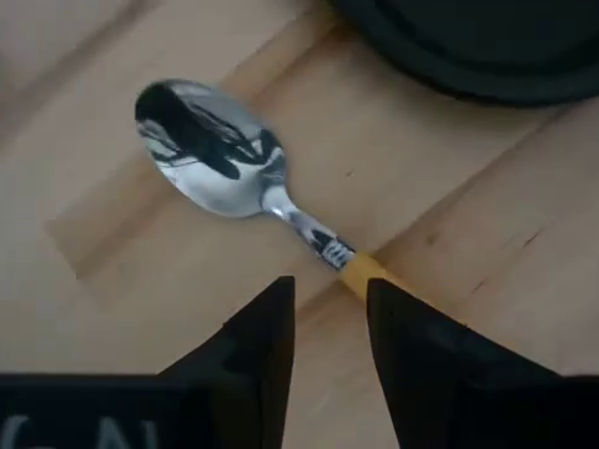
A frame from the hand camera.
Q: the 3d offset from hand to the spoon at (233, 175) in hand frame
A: left 3.7 centimeters, then up 1.9 centimeters, then forward 6.5 centimeters
